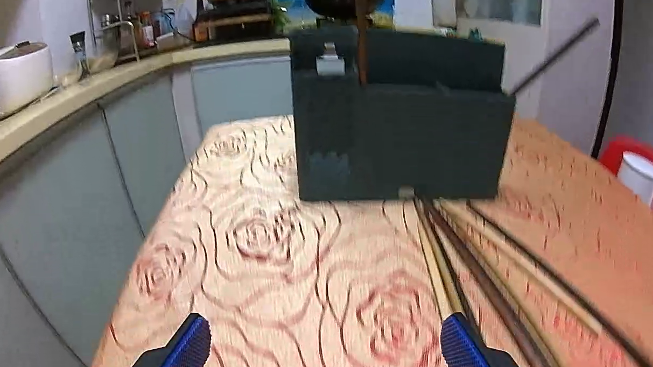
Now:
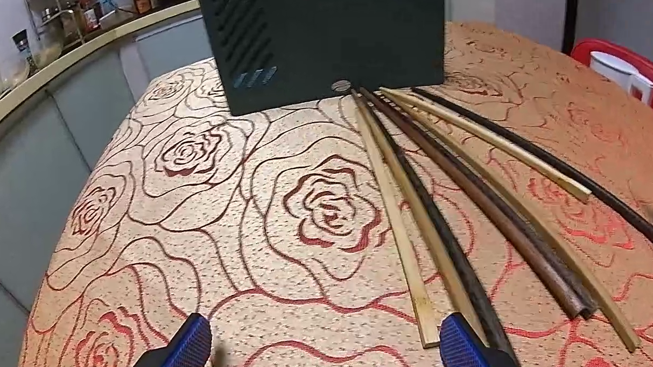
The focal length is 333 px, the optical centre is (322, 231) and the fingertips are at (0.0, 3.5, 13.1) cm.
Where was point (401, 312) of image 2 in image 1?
out of view
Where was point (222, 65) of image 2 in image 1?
[305, 156]
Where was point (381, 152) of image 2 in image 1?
[441, 277]
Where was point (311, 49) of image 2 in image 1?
[388, 157]
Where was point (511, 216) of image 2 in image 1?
[538, 349]
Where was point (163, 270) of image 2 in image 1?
[246, 358]
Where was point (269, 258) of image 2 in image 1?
[345, 366]
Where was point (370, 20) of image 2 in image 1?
[445, 139]
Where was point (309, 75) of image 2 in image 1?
[381, 179]
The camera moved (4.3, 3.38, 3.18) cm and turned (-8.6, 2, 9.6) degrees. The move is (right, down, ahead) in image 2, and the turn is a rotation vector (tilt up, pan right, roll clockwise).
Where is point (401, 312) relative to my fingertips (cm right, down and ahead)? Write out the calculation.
Match in image 1: out of view, so can't triangulate
Depth ≈ 12.9 cm
Right of the camera ≈ 3.2 cm
Down from the camera ≈ 3.3 cm
From the fingertips = (right, down, depth) - fingertips = (3.2, 3.3, 12.9) - (0.0, 3.5, 13.1) = (3.2, -0.2, -0.2) cm
Between the fingers? maybe
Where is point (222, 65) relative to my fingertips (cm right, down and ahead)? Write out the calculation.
Match in image 1: (305, 156)
Lens distortion: too large to triangulate
Depth ≈ 24.7 cm
Right of the camera ≈ -8.5 cm
Down from the camera ≈ -14.0 cm
From the fingertips = (right, down, depth) - fingertips = (-8.5, -14.0, 24.7) - (0.0, 3.5, 13.1) = (-8.5, -17.5, 11.6) cm
Between the fingers? no
